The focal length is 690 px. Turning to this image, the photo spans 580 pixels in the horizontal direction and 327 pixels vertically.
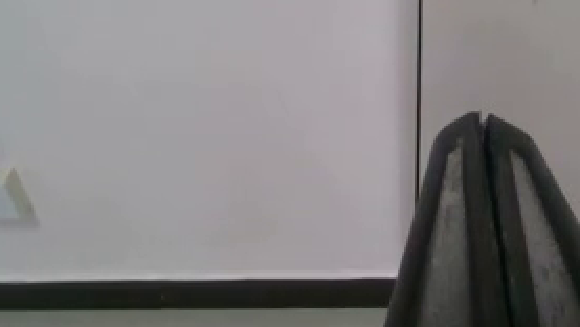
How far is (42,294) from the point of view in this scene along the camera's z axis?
1.340 m

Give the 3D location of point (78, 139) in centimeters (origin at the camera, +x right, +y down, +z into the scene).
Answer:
(-30.3, -3.5, 109.2)

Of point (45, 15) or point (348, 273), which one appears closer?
point (45, 15)

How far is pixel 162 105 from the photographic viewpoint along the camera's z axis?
3.376ft

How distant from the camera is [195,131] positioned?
1.052 m

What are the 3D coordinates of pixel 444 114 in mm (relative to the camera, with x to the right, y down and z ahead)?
(133, -43, 579)

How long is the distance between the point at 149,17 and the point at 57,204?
0.407 meters

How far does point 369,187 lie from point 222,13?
14.18 inches

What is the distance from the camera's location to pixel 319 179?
1092mm

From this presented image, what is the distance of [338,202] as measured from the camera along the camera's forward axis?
1125 millimetres

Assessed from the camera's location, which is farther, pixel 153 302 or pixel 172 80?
pixel 153 302

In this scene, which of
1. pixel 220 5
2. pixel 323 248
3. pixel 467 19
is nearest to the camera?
pixel 467 19

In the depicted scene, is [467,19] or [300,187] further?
[300,187]

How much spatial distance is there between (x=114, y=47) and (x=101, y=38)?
18 mm

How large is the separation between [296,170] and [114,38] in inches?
12.57

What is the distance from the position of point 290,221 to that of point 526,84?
656 mm

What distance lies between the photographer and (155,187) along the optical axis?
1.143 m

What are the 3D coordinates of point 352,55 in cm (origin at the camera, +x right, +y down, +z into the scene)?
(8.7, -14.6, 93.1)

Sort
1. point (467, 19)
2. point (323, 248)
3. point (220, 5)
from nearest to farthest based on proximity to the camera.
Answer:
point (467, 19) → point (220, 5) → point (323, 248)

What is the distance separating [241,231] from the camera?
46.97 inches

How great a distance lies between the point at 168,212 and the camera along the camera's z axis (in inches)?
46.39

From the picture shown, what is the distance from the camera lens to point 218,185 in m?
1.125

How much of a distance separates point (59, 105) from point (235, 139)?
0.245m
